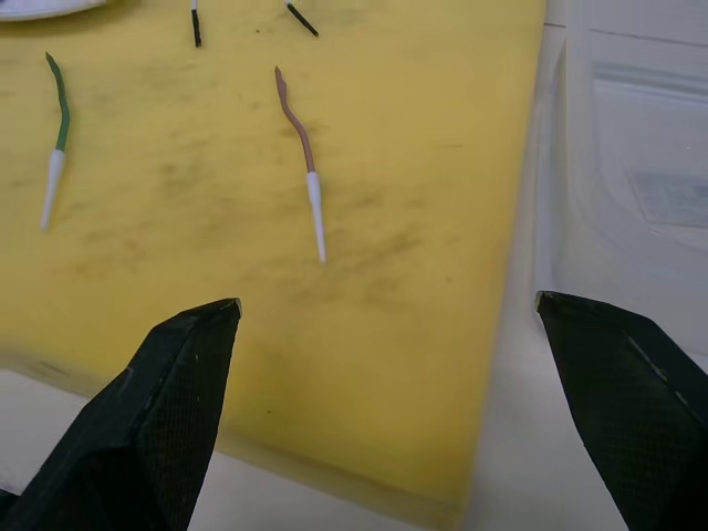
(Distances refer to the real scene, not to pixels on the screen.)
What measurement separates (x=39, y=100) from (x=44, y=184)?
7.0 centimetres

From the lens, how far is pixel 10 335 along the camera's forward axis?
13.8cm

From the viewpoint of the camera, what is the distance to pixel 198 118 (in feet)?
0.70

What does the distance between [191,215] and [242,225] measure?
0.02 m

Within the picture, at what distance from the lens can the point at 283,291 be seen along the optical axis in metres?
0.15

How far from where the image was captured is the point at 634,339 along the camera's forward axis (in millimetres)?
72

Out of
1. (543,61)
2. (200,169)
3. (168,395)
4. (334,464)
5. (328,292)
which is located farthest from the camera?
(543,61)

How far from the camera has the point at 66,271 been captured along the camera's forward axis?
0.15 metres

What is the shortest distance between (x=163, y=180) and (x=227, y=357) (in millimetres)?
119

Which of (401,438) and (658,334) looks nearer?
(658,334)

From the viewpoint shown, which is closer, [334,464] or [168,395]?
[168,395]

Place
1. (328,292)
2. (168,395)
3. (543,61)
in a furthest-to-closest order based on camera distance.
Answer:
(543,61) > (328,292) > (168,395)

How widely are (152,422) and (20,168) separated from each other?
0.18m

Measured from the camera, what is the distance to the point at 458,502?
11.0 centimetres

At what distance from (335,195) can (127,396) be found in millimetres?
132

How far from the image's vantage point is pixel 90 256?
159 millimetres

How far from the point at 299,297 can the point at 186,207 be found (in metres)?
0.07

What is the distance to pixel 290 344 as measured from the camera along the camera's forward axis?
13.7 cm

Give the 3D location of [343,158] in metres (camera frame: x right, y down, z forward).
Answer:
(-0.006, -0.048, 0.199)

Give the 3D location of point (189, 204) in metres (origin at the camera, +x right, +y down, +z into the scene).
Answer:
(-0.069, -0.024, 0.177)

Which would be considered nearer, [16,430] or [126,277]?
[16,430]

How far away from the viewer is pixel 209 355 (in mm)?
84

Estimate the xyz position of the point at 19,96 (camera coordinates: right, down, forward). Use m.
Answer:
(-0.176, -0.087, 0.220)
